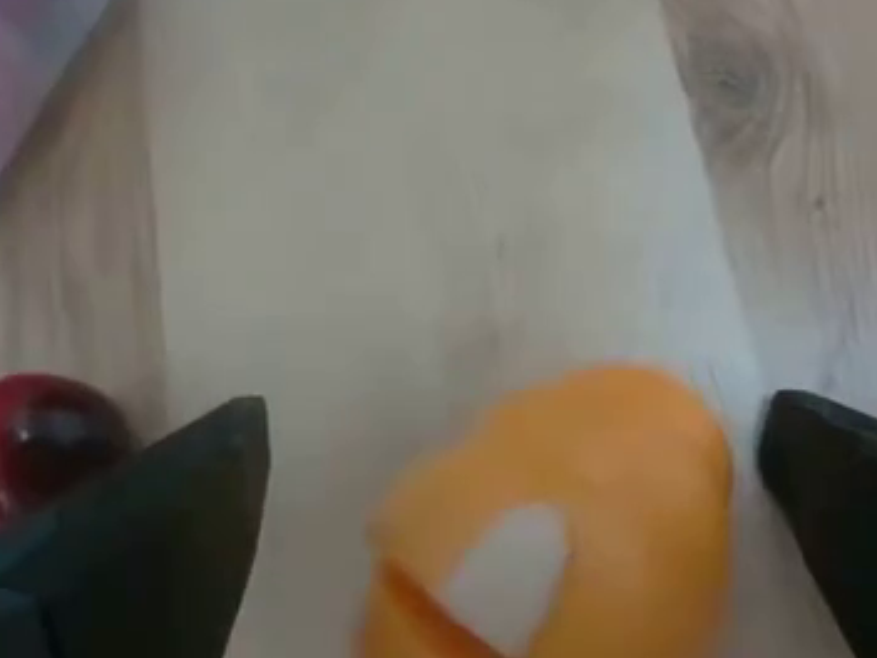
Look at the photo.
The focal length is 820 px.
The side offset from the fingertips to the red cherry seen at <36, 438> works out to 0.062 meters left.
